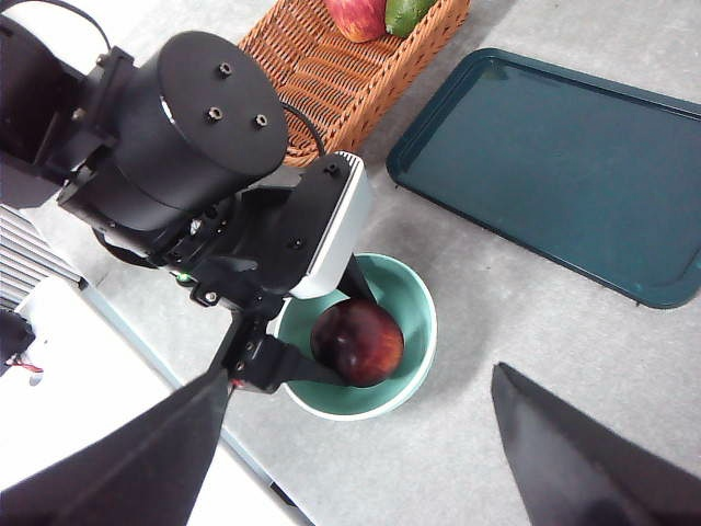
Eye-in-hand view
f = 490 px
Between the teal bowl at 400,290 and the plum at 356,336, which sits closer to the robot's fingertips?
The plum.
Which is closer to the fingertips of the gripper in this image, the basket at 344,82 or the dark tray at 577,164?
The dark tray.
